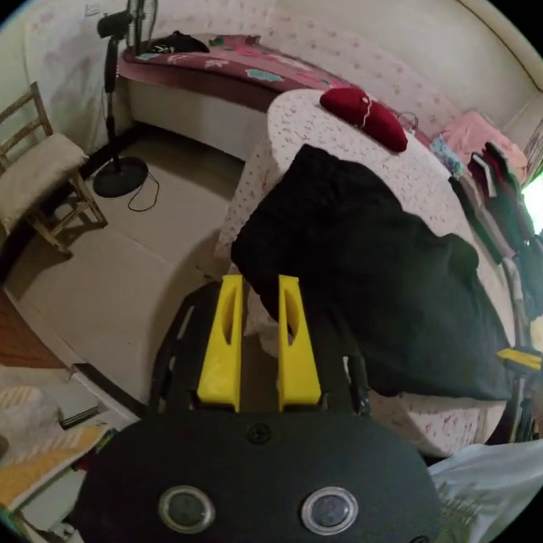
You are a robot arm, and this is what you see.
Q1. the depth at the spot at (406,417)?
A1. 6.5 inches

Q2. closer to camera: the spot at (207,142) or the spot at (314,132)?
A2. The spot at (314,132)

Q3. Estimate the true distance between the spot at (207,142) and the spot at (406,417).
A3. 58.0 inches

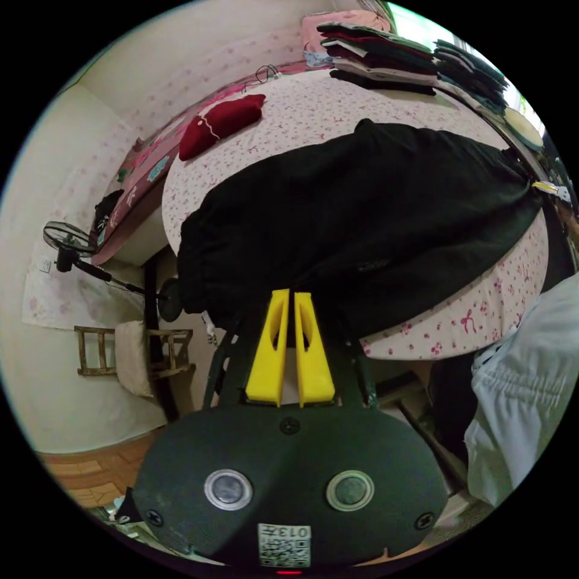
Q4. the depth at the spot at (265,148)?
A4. 12.4 inches

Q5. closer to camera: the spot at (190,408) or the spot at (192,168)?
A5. The spot at (192,168)

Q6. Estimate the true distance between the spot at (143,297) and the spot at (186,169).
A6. 57.8 inches

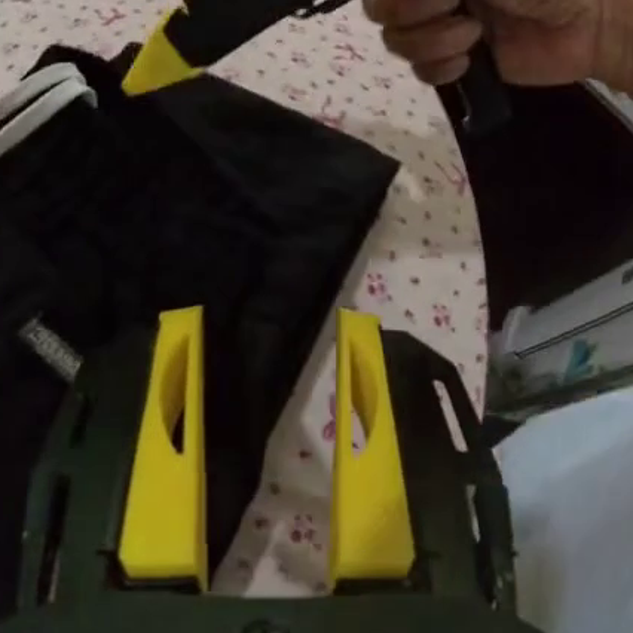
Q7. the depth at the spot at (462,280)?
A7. 12.5 inches

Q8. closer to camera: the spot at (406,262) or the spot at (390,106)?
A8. The spot at (406,262)

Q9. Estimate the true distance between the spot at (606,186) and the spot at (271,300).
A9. 26.7 inches

